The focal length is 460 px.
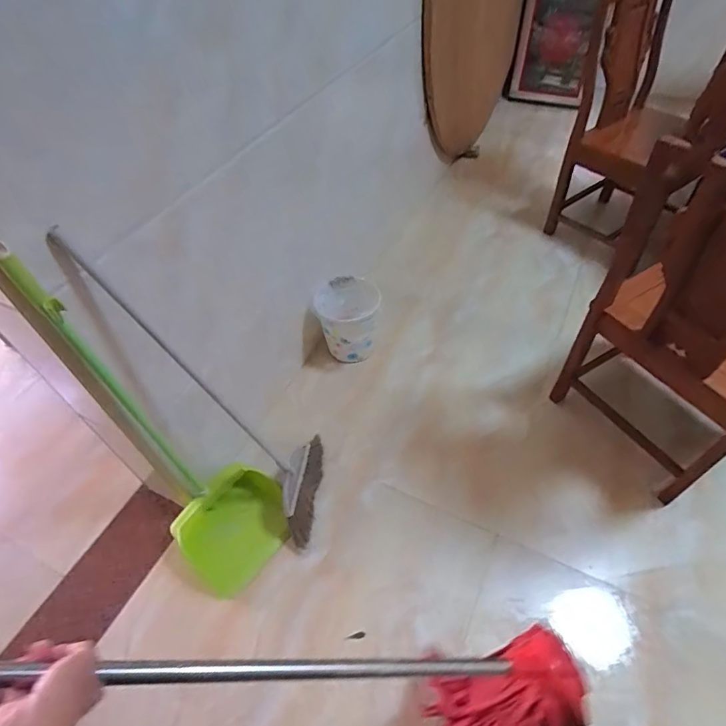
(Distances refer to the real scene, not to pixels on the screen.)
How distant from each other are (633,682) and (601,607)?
0.501ft

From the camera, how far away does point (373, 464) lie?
4.635 feet

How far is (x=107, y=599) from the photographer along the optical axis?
1.173 meters

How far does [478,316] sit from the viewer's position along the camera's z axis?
1810 mm

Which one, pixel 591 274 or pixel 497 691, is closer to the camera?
pixel 497 691

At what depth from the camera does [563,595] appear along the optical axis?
1113mm

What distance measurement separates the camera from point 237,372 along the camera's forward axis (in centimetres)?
140.7

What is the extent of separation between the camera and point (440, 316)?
5.825 feet

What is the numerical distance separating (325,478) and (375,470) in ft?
0.503

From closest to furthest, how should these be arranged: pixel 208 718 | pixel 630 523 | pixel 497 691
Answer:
1. pixel 497 691
2. pixel 208 718
3. pixel 630 523

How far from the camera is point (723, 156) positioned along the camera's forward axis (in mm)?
769

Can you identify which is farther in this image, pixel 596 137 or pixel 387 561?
pixel 596 137

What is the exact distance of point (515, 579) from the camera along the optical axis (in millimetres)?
1151

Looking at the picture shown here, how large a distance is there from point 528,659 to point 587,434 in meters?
0.919

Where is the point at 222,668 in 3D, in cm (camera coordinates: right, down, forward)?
(-15.5, 33.8, 50.7)

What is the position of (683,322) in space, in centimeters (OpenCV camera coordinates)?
(72.0, -9.0, 102.7)

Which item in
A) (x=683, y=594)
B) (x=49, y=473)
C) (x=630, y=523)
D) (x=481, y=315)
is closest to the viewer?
(x=683, y=594)

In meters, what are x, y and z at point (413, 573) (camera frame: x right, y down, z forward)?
(0.131, 0.548, 1.193)

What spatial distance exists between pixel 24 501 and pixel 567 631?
159.2 cm

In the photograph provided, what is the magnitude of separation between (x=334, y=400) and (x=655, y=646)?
1049 mm

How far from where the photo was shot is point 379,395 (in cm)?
154.9

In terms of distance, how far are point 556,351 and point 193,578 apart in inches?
52.95

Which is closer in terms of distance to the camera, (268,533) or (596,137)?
(268,533)
